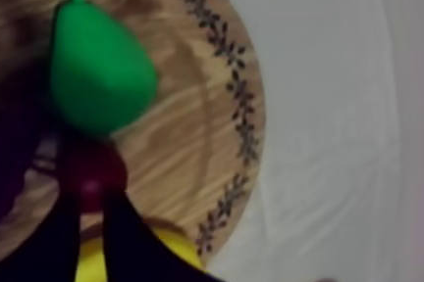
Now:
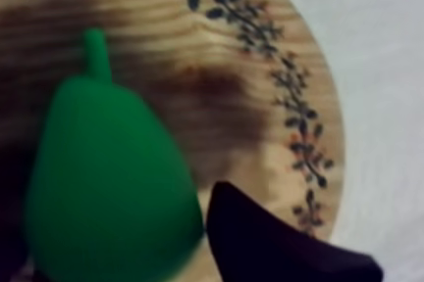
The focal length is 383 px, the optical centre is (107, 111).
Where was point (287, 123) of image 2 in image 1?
[200, 25]
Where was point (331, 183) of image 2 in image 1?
[248, 64]
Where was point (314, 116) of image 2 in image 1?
[218, 18]
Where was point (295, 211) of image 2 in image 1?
[228, 87]
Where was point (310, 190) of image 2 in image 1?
[234, 70]
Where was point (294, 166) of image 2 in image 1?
[216, 54]
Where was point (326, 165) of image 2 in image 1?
[239, 51]
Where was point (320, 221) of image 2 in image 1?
[251, 95]
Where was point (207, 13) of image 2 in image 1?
out of view
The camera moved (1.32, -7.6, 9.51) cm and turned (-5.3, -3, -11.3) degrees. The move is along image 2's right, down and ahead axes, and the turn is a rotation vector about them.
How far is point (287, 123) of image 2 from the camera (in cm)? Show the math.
In image 1: (200, 25)
Lens distortion: too large to triangulate
Estimated depth ≈ 15.9 cm
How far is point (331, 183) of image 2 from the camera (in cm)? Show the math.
In image 1: (248, 64)
Lens distortion: too large to triangulate
Estimated depth ≈ 17.1 cm
